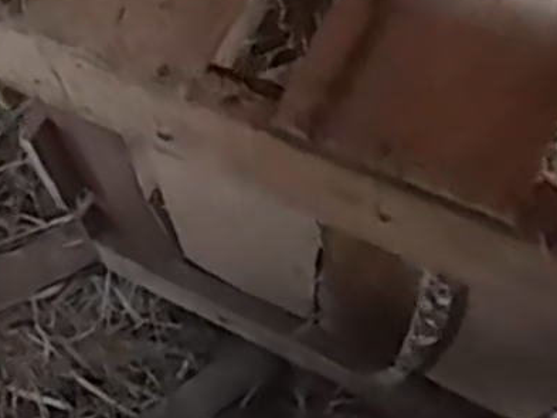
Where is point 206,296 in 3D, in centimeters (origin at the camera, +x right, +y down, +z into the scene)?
(-4.7, 5.7, 62.5)

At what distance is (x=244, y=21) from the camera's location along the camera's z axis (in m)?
0.35

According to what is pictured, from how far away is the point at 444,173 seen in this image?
325mm

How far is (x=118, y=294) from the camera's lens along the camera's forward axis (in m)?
0.73

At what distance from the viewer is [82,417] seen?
708mm

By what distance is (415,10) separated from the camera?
352mm

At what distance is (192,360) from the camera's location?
28.03 inches

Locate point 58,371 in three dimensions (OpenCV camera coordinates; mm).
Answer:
(-153, 113, 671)

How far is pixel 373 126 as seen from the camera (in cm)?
33.2

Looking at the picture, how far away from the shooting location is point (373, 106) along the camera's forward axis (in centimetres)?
33.5

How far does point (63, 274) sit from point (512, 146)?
0.50 meters

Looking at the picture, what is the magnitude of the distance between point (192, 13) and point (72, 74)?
56 mm

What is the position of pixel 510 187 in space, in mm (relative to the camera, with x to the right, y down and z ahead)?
(78, -7, 322)

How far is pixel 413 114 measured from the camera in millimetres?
334
